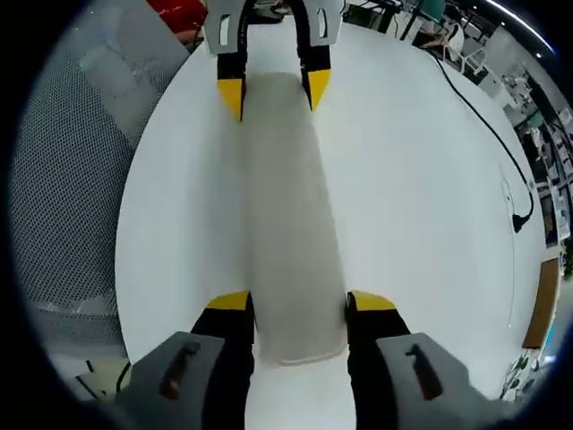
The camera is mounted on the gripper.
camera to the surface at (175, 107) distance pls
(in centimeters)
16.6 cm or so.

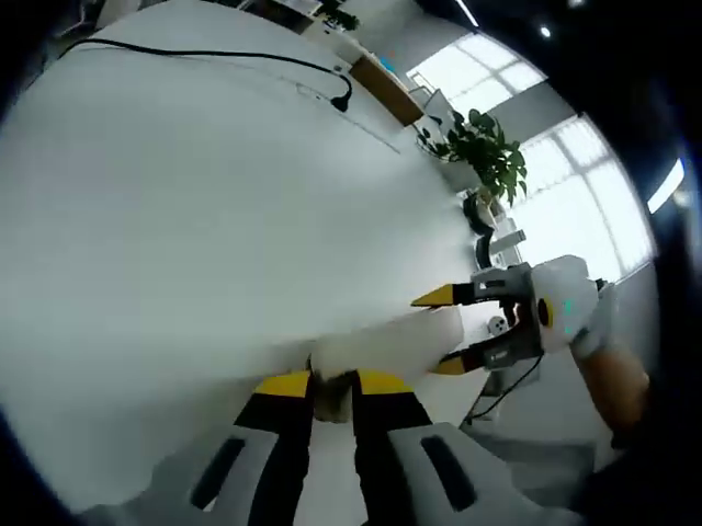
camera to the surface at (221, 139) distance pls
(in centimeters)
17.2 cm or so.

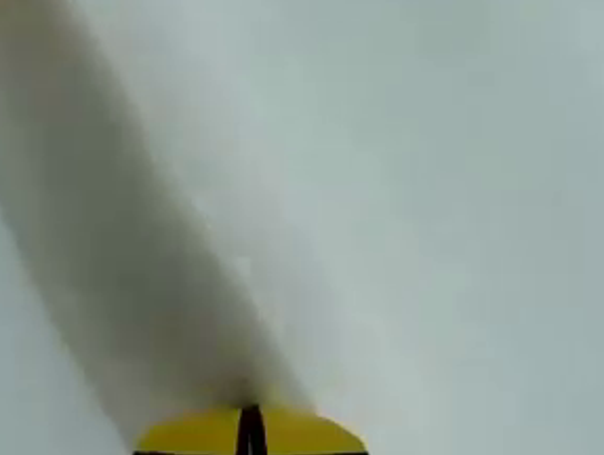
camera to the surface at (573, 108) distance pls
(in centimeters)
17.5 cm or so.

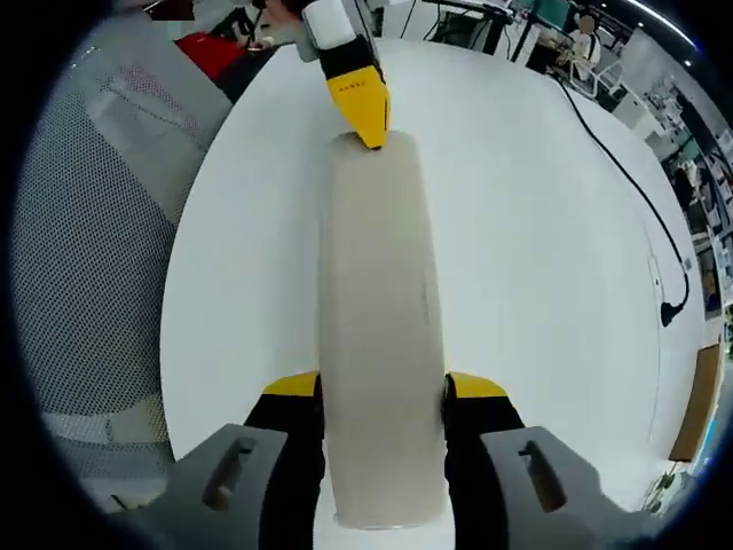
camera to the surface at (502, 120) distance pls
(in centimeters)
22.2 cm or so.

